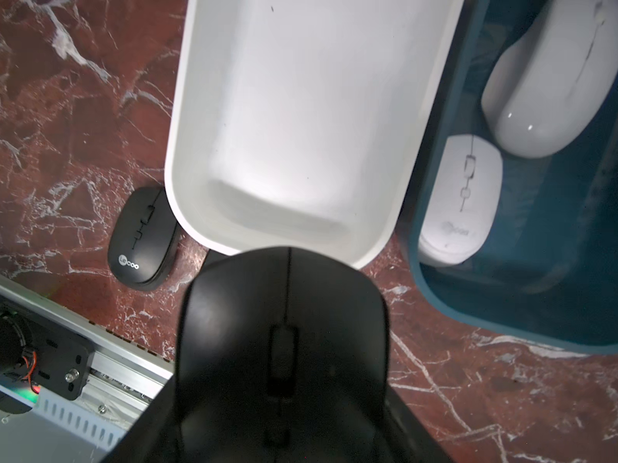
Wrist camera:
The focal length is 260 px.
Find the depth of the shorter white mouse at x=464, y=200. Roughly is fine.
8 inches
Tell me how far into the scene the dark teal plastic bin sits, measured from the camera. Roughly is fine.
8 inches
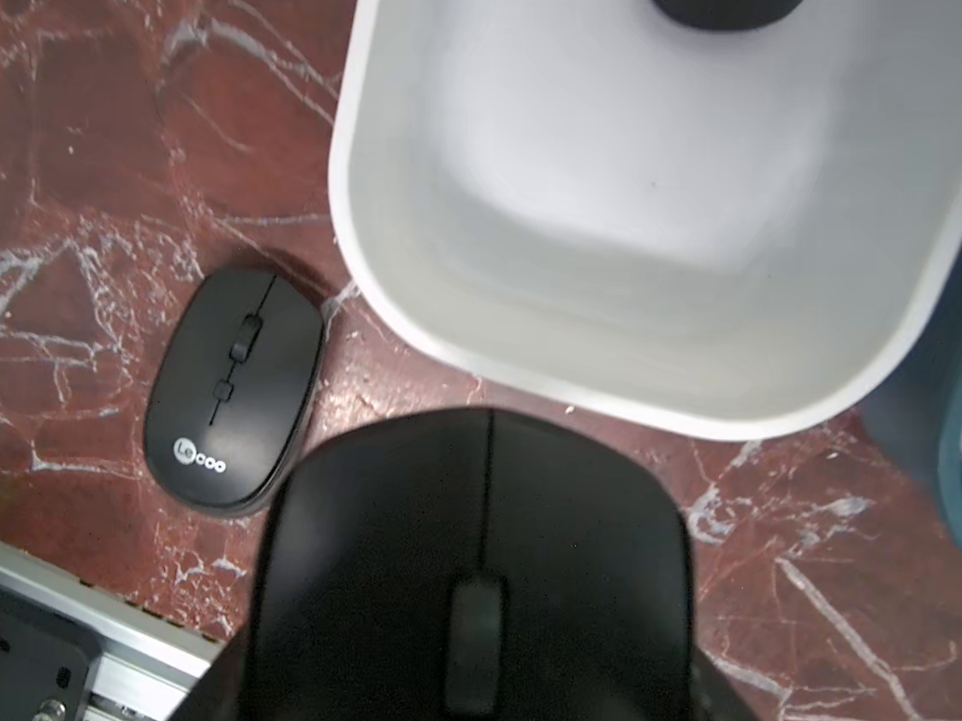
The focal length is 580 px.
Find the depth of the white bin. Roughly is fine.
8 inches
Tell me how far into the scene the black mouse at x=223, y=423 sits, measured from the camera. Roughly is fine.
8 inches
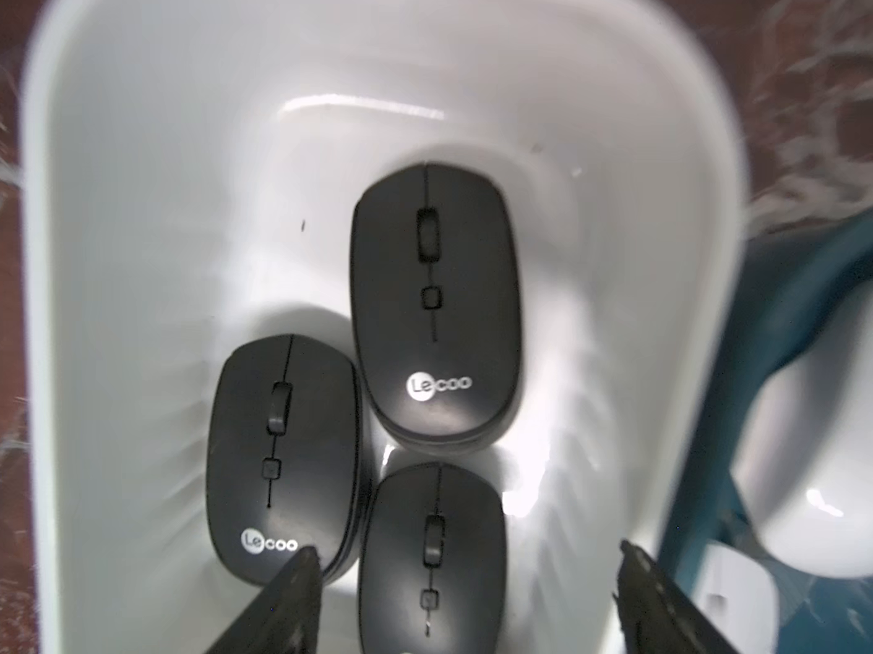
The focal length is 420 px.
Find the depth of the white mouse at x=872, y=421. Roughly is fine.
5 inches
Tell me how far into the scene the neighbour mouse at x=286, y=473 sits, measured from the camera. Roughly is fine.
6 inches
